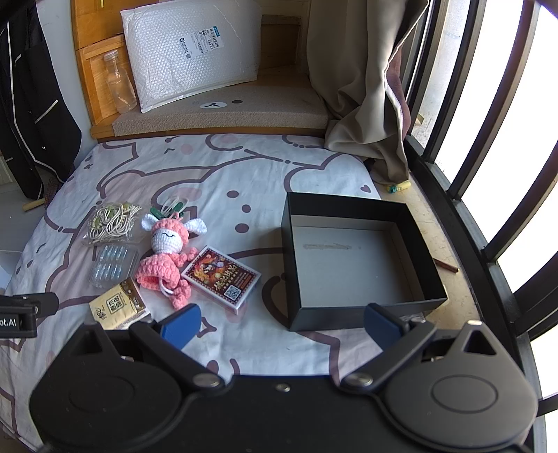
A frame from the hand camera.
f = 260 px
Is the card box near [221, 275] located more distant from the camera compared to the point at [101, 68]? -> No.
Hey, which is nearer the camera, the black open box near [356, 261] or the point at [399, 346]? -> I'd say the point at [399, 346].
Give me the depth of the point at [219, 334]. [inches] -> I'd say 11.8 inches.
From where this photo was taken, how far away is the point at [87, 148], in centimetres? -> 54.0 centimetres from the camera.
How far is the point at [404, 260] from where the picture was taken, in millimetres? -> About 346 millimetres from the camera.
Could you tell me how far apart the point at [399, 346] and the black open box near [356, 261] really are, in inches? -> Roughly 11.4 inches.
